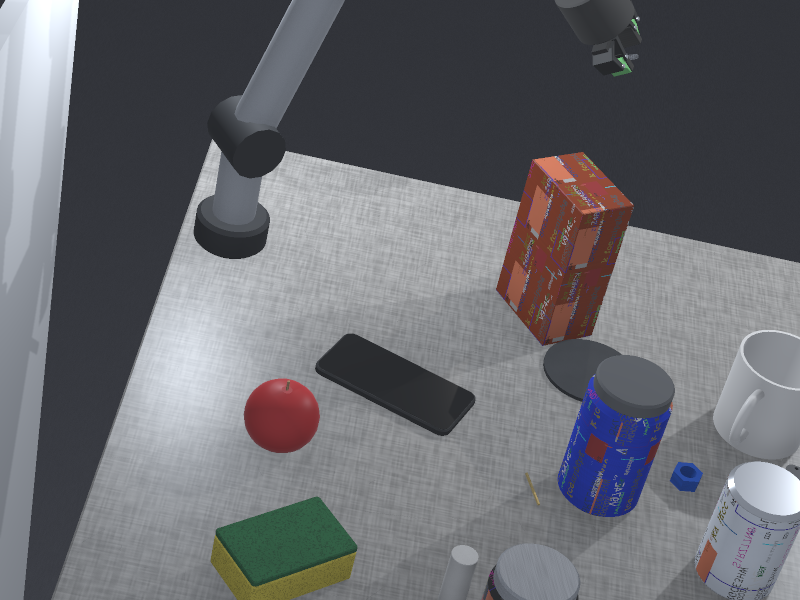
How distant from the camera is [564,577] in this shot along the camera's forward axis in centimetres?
147.2

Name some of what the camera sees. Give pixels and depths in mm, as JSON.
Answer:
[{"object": "phone", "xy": [396, 384], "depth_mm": 1757}, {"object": "box", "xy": [563, 247], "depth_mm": 1797}]

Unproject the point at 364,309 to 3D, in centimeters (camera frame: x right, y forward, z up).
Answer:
(-3.6, 185.2, -1.0)

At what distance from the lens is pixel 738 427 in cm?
173.2

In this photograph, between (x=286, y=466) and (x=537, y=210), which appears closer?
(x=286, y=466)

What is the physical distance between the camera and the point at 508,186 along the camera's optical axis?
3.682m

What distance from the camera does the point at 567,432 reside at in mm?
1762

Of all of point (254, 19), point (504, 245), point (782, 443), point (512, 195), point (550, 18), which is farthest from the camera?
point (550, 18)

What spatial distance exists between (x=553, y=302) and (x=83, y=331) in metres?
1.434

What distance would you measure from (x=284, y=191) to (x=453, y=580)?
616 mm

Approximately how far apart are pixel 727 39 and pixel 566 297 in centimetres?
268.4

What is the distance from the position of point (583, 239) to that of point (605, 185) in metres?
0.064

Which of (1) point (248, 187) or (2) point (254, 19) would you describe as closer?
(1) point (248, 187)

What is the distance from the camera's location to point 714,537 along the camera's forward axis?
160.5cm

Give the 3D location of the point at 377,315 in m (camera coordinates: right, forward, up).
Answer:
(-0.023, 1.849, -0.016)

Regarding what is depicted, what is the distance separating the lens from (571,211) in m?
1.775

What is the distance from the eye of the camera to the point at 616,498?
1656 millimetres

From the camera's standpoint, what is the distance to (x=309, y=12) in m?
1.742
